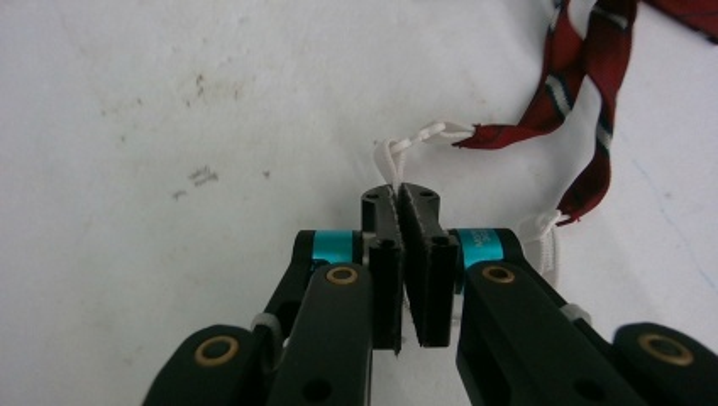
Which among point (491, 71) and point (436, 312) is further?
point (491, 71)

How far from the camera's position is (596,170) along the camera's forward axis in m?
0.125

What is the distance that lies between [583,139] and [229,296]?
133 millimetres

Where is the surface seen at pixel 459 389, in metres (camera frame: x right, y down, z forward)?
(0.032, 0.059, 0.115)

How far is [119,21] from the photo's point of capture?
0.131 meters

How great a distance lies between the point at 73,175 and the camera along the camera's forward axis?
12.1 centimetres

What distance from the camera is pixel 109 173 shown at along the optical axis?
4.78 inches

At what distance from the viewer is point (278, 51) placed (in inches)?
5.20

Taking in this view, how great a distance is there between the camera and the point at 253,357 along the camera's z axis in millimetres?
53

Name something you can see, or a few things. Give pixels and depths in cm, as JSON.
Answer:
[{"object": "teal metal collar", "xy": [481, 242], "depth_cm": 8.0}]

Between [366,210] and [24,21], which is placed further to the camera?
[24,21]

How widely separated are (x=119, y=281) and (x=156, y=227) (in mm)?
20

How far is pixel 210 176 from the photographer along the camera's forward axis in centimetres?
12.3

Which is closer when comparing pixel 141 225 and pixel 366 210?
pixel 366 210

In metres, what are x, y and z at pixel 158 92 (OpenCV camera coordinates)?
(-0.070, -0.038, 0.127)

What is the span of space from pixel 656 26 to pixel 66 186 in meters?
0.221

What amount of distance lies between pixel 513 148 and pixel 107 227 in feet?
0.457

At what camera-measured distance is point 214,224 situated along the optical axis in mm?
120
